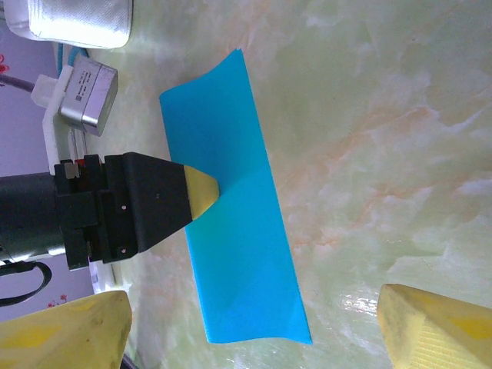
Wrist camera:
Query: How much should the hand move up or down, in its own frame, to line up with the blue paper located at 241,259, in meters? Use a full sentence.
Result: In the gripper's own frame, the vertical correction needed to align with the blue paper located at 241,259 is 0.067 m down.
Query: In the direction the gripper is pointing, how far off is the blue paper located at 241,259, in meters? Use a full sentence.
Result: The remaining forward travel before the fingers are even with the blue paper located at 241,259 is 0.104 m.
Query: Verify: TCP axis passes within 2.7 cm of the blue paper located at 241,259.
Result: No
